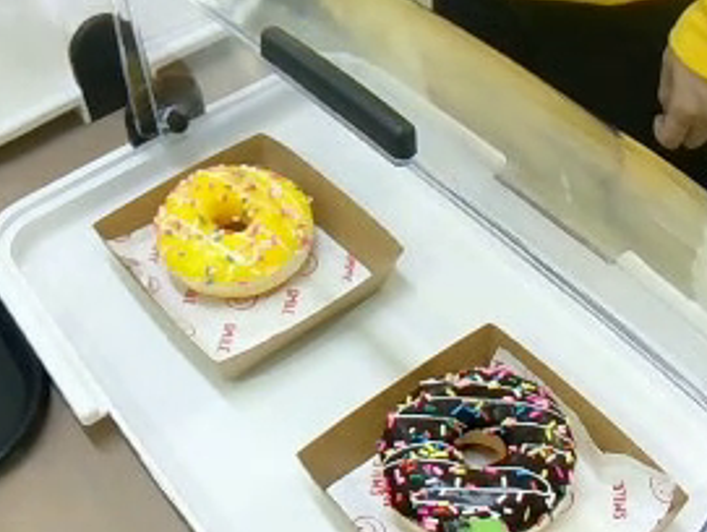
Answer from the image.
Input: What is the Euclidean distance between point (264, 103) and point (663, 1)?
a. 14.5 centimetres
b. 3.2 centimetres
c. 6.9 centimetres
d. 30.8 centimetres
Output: d
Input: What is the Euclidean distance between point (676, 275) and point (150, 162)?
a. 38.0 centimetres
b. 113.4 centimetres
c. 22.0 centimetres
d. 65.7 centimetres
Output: a
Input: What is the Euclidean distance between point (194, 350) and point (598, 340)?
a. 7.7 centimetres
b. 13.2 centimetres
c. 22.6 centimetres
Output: c
